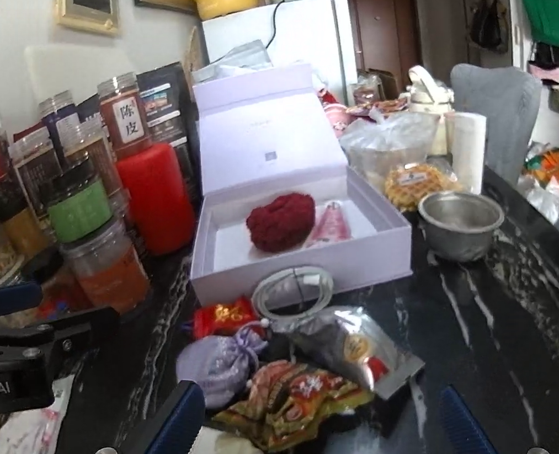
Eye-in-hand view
What's the range from the camera to point (x=270, y=405)? [centimeters] A rough figure will do. Return JSON. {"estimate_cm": 19}
Depth reading at point (x=498, y=350)? [centimeters] A rough figure will do. Return JSON. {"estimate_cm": 23}
Guess how far point (x=208, y=295) is from the lens. [centimeters] A rough figure will do. Return JSON. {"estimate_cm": 32}
Find the distance between point (x=258, y=68) and the camera. [centimeters] A rough figure will do. Return JSON. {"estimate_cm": 73}
